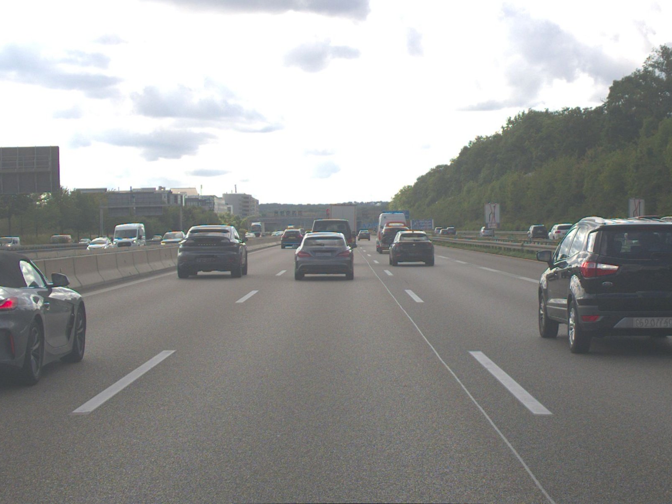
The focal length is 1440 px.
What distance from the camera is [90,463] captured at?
9.22 meters

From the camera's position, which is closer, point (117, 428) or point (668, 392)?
point (117, 428)

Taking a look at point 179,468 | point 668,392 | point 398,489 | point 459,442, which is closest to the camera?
point 398,489

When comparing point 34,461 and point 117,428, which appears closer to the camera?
point 34,461

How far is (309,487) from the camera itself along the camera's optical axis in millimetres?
8532

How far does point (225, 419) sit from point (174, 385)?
2390mm

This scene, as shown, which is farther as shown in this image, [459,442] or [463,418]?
[463,418]

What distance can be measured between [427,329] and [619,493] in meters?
12.8

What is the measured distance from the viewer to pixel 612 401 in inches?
498

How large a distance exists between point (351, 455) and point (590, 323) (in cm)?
812

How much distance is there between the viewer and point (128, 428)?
11.0 meters

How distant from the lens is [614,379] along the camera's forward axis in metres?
14.3

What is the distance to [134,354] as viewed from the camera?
56.5ft

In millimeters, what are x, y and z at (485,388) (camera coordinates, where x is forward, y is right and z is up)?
(13520, 1403, -1272)

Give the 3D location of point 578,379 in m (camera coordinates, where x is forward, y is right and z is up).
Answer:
(14.31, 2.42, -1.26)

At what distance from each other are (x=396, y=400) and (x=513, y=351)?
510 centimetres

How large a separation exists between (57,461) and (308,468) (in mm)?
1674

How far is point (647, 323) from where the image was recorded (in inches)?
612

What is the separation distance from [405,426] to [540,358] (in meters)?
5.91

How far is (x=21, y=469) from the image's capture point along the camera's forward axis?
9.05 m

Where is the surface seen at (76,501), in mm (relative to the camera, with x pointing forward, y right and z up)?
(8009, -1441, -1375)

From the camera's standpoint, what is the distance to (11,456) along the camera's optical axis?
31.5 feet

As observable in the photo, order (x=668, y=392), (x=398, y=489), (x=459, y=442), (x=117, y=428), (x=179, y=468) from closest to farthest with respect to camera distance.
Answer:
(x=398, y=489) → (x=179, y=468) → (x=459, y=442) → (x=117, y=428) → (x=668, y=392)
